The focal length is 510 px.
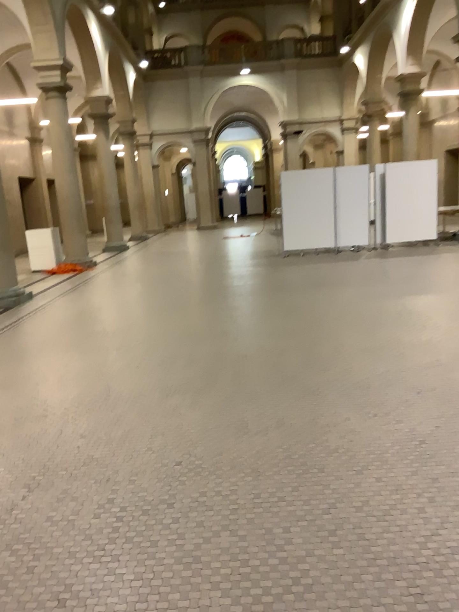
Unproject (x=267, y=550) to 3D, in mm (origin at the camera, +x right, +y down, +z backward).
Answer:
(166, 1060, -2154)

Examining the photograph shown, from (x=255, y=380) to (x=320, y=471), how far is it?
1.41 meters

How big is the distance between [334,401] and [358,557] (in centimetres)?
155

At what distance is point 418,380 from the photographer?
3848 millimetres

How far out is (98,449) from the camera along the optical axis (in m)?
3.12

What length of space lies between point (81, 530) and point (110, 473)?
0.49 m

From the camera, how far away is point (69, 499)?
2615mm

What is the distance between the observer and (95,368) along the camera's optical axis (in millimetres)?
4637

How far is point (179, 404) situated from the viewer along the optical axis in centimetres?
371

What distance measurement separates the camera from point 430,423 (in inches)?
124

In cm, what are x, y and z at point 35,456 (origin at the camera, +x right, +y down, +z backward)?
(-117, 96, -310)

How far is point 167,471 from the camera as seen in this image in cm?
282

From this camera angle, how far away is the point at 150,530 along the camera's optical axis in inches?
91.5

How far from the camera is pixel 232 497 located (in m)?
2.54

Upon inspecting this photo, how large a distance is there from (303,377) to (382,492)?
1.61 m

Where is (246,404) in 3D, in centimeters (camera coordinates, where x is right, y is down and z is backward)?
(13, 75, -364)

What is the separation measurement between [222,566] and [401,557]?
0.73m
